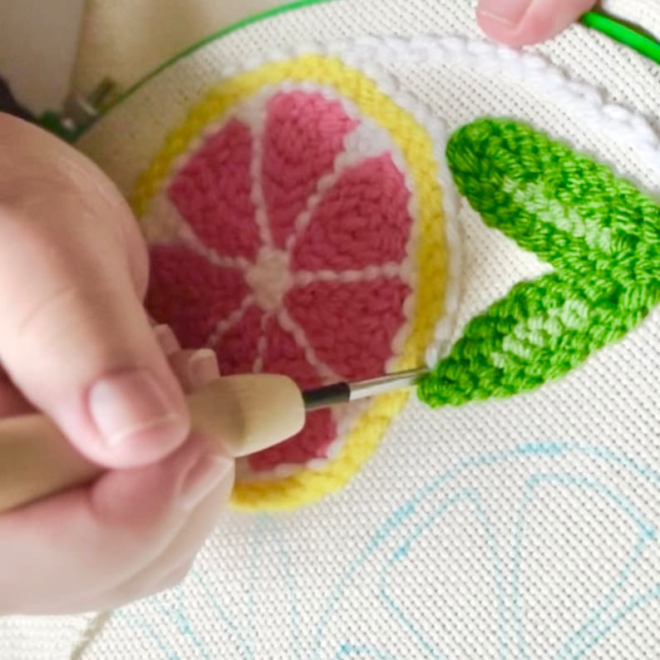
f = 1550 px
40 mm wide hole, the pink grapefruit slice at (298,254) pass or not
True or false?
false
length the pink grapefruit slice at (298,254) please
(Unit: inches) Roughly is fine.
close to 4 in
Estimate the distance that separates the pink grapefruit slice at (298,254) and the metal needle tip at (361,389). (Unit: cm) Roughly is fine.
My estimate is 4 cm.
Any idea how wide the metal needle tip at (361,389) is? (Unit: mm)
Something like 3 mm.
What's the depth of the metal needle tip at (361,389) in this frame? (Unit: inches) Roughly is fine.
Depth: 12 in.
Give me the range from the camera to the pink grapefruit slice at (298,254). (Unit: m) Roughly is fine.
0.33 m from the camera.
